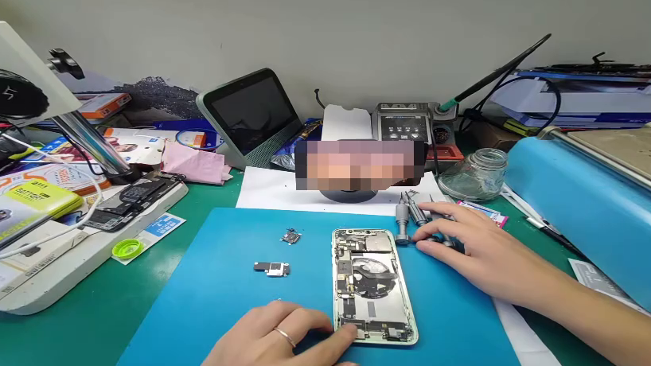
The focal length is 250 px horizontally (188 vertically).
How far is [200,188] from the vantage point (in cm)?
38.3

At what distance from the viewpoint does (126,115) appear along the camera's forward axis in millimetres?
526

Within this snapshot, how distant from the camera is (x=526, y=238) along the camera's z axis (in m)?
0.327

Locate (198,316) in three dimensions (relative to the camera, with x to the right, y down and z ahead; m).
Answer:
(-0.120, 0.167, 0.220)

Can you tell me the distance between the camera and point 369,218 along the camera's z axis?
0.329m

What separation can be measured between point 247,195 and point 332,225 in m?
0.139

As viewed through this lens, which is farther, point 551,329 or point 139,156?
point 139,156

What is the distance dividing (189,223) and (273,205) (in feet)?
0.382

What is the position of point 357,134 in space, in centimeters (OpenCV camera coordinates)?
(5.0, -10.3, 42.0)

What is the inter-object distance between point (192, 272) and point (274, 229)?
0.111 m

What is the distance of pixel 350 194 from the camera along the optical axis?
374 millimetres

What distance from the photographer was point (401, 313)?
234 millimetres

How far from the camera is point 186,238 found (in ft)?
0.991

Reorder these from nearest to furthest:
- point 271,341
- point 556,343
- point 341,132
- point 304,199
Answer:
point 271,341 < point 556,343 < point 304,199 < point 341,132

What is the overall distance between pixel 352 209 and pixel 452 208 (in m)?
0.119

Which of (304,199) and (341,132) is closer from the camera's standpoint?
(304,199)

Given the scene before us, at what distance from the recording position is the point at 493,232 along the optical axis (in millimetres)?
244

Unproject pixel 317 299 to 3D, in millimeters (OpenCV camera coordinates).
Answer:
(-8, 150, 238)

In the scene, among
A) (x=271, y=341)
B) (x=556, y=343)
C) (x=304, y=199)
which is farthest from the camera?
(x=304, y=199)

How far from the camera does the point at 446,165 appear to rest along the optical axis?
0.402m

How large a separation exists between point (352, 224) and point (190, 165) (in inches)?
10.72

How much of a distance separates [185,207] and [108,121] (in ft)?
1.075

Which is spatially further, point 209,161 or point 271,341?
point 209,161
